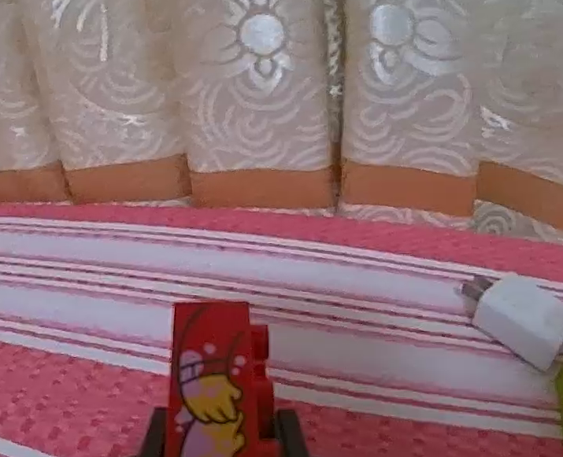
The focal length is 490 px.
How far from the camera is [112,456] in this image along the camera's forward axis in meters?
0.156

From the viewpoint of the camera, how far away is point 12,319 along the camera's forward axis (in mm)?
221

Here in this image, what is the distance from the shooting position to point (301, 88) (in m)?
0.270

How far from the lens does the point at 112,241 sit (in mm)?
287

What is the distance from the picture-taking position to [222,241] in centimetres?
28.8

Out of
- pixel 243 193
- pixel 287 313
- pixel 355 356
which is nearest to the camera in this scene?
pixel 355 356

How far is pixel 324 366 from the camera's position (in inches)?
7.94

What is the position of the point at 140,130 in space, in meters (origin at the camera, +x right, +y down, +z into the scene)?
(-0.091, -0.067, 0.303)

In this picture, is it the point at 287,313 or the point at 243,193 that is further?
the point at 243,193

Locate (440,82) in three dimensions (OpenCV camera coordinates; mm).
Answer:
(89, -83, 251)

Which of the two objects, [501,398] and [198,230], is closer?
[501,398]

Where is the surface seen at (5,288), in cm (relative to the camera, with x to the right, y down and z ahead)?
(-15.8, 3.1, 24.4)

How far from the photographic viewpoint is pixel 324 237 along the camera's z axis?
0.962 ft

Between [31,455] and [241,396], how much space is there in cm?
11.4

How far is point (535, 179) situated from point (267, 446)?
285 mm

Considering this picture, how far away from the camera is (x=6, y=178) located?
32.4 centimetres

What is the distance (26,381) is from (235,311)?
5.22 inches

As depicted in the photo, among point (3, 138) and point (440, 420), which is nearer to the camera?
point (440, 420)

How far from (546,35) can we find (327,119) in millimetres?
153

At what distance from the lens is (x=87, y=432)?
164 millimetres

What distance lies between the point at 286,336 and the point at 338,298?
0.040 m

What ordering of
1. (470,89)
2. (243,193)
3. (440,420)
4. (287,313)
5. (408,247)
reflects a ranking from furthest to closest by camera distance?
(243,193) → (408,247) → (470,89) → (287,313) → (440,420)

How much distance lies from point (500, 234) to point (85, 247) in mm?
283
